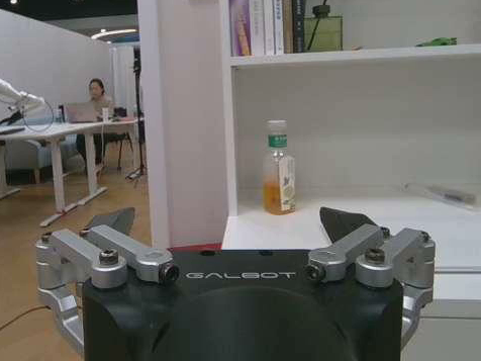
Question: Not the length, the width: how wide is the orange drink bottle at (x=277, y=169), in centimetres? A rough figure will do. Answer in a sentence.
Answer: A gripper closing on the orange drink bottle at (x=277, y=169) needs an opening of about 7 centimetres.

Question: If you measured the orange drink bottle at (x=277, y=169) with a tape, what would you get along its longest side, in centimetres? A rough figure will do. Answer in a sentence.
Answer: The estimated length of the orange drink bottle at (x=277, y=169) is 20 centimetres.

